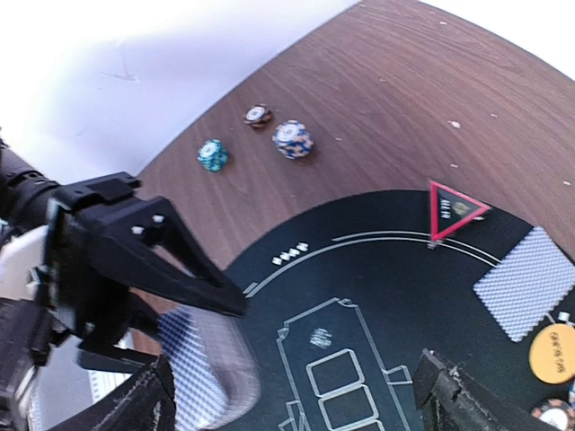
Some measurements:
the surface at 105,154 depth estimate - 56.8 centimeters.
the surface at 377,129 depth (from camera) - 34.4 centimeters.
the surface at 426,192 distance to camera - 28.1 centimeters.
the surface at 534,282 vs the surface at 347,195 nearer - The surface at 534,282.
the surface at 296,164 camera distance - 38.0 centimeters.
range the surface at 515,172 to the surface at 534,282 - 11.0 centimeters.
the surface at 515,172 distance from viewpoint - 24.3 centimeters.
estimated 3D distance, the surface at 426,192 to the surface at 296,164 - 16.6 centimeters.
